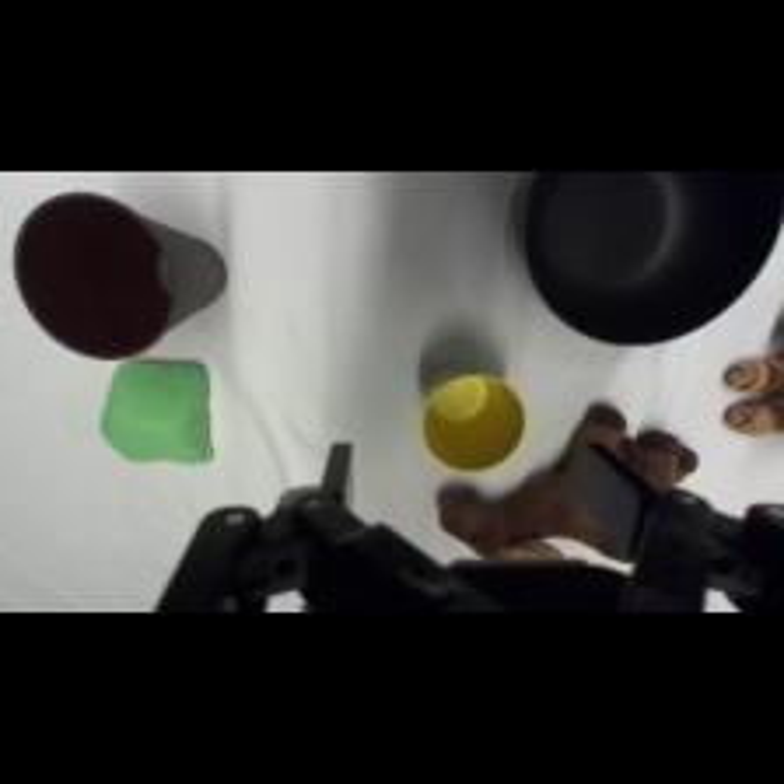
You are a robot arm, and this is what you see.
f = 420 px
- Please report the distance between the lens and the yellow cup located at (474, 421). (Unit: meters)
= 0.384
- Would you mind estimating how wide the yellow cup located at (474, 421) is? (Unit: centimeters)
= 8.3
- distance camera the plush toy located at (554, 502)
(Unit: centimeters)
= 37.4
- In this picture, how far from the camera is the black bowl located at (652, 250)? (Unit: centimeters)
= 35.1
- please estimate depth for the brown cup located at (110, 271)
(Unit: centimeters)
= 31.3
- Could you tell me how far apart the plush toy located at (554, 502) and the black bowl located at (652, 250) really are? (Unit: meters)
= 0.228
